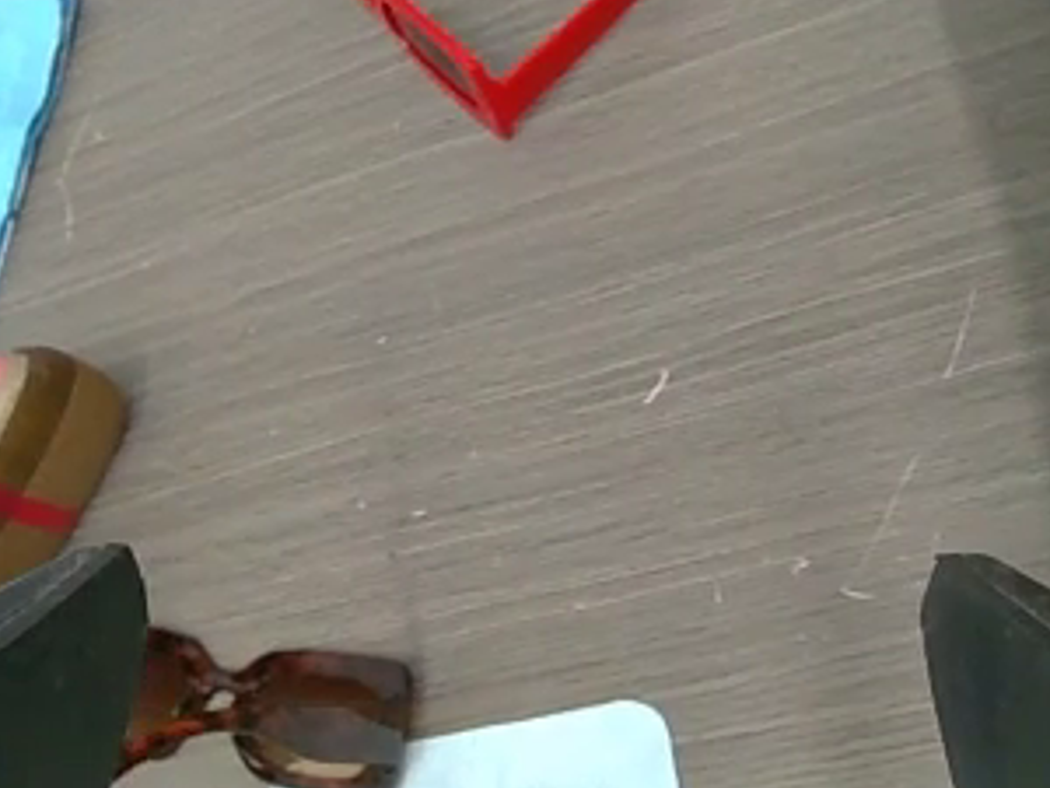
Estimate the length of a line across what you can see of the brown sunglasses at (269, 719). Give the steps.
Real span ≈ 4.0 cm
Opposite edges: (262, 779), (278, 654)
Span in the image = √((278 − 262)² + (779 − 654)²) = 126 px
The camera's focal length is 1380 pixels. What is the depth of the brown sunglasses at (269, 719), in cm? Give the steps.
Depth = focal length × real span ÷ span in the image = 1380 × 4.0 ÷ 126 = 43.8 cm
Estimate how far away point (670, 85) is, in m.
0.457
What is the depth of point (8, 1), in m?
0.581
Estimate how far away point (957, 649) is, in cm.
14.1
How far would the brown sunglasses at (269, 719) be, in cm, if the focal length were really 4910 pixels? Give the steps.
Depth = focal length × real span ÷ span in the image = 4910 × 4.0 ÷ 126 = 155.9 cm
